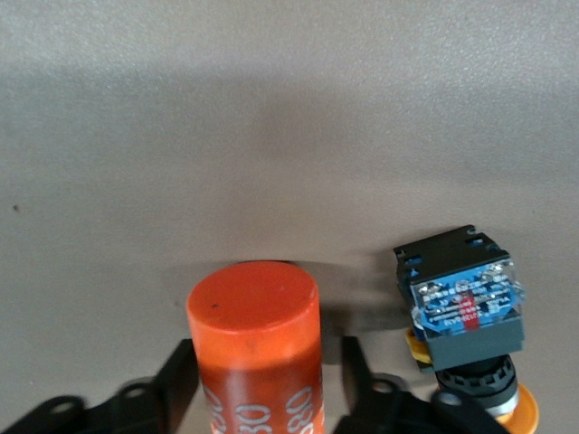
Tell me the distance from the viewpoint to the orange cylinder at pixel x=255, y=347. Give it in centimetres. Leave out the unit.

10.6

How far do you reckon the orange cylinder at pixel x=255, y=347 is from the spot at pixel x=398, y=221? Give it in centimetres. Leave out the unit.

7.2

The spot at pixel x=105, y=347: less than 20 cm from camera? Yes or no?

yes

